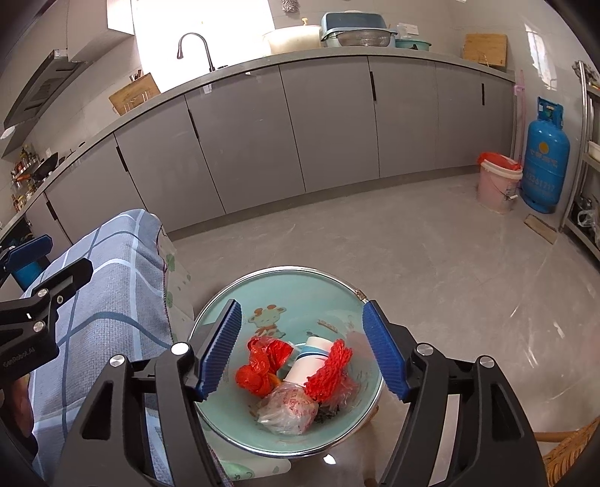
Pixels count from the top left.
**Given the surface at (361,310) and the surface at (207,185), return the one farther from the camera.**
surface at (207,185)

**How far off is the surface at (207,185) from the surface at (435,130)? Use cm. No need to be exact. Digits only.**
125

**Estimate the distance between the camera and the surface at (435,130). Use cm. No need to be exact. Digits only.**
101

**what's the real distance the surface at (390,342) to the surface at (361,310)
Use cm. No need to be exact. Digits only.**
17

